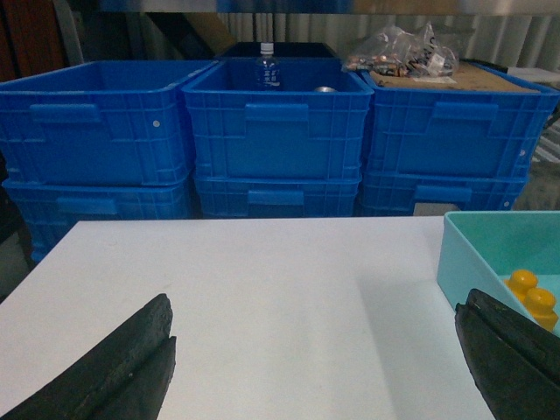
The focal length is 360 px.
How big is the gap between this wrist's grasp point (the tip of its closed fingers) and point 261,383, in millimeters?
288

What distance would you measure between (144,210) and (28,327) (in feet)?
0.85

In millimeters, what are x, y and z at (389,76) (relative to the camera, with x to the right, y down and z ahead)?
(215, -303, 749)

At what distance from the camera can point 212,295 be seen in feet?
1.51

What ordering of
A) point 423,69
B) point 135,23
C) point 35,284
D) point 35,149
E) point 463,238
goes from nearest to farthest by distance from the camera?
point 463,238 → point 35,284 → point 35,149 → point 423,69 → point 135,23

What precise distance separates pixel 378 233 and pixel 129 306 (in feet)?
1.27

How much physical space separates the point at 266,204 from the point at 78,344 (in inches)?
14.38

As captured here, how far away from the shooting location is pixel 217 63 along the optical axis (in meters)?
0.85

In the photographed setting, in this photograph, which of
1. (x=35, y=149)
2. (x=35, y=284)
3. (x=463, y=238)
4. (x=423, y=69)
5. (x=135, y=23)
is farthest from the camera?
(x=135, y=23)

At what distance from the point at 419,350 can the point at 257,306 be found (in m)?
0.19

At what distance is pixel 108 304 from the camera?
1.468 feet

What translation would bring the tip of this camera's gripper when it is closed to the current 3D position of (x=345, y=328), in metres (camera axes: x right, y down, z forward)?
(0.057, 0.104, 0.309)

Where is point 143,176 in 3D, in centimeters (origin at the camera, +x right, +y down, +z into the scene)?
(-24.5, -7.2, 59.6)

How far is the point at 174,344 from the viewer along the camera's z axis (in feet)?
0.34

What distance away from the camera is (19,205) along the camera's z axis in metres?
0.63

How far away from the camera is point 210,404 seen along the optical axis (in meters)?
0.33

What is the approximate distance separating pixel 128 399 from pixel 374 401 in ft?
1.00

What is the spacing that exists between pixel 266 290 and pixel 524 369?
16.04 inches

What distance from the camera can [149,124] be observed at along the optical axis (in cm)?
55.1

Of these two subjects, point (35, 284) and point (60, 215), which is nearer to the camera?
point (35, 284)

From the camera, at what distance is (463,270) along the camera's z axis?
39.9 cm

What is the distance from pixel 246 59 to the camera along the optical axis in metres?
0.90

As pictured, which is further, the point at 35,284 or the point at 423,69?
the point at 423,69

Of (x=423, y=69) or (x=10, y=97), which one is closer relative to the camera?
(x=10, y=97)

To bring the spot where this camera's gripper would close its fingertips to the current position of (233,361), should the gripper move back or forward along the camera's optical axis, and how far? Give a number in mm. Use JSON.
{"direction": "forward", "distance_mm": 271}

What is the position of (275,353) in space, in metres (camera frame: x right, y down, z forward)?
(-0.014, 0.145, 0.380)

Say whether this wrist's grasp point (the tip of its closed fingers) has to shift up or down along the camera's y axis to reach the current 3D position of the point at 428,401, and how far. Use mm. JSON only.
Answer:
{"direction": "down", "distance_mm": 149}
